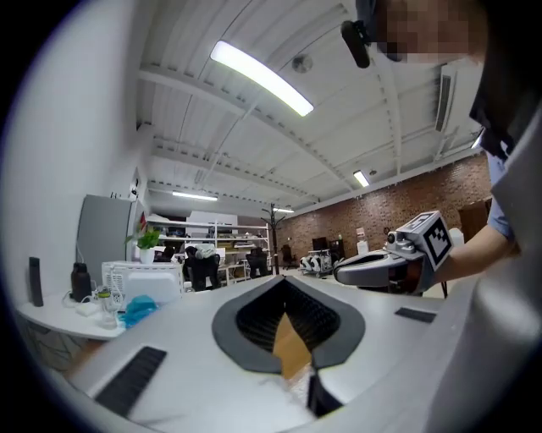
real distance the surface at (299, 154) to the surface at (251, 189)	1.88 metres
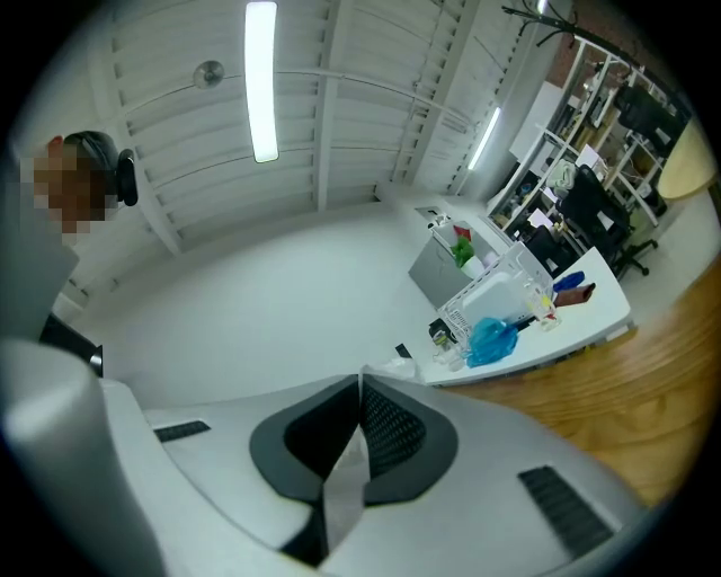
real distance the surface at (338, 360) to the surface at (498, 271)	1.03 metres
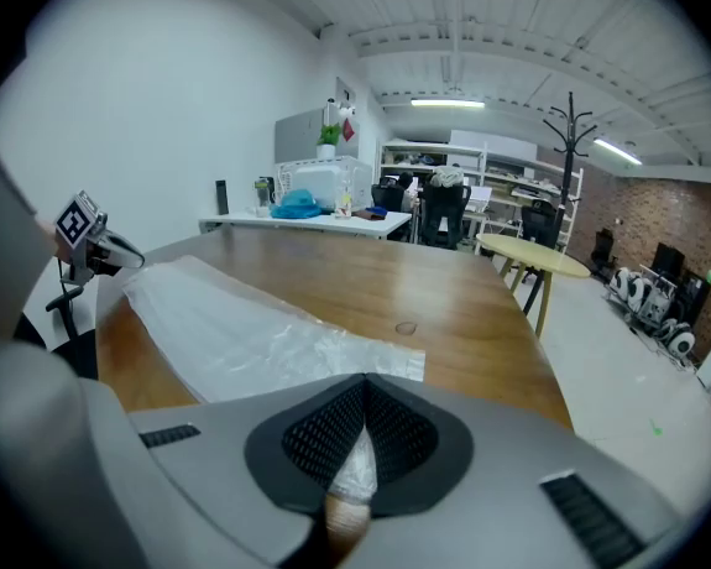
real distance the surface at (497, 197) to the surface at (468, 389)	3.53 metres
